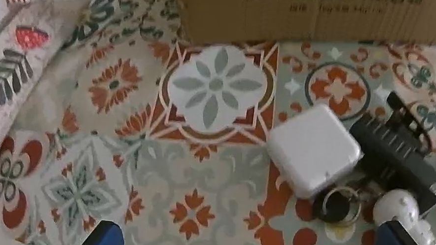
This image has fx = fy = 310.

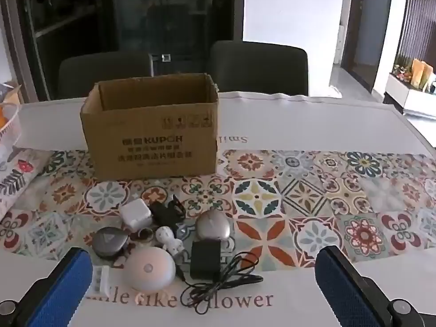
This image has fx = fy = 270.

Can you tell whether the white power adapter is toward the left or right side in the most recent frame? left
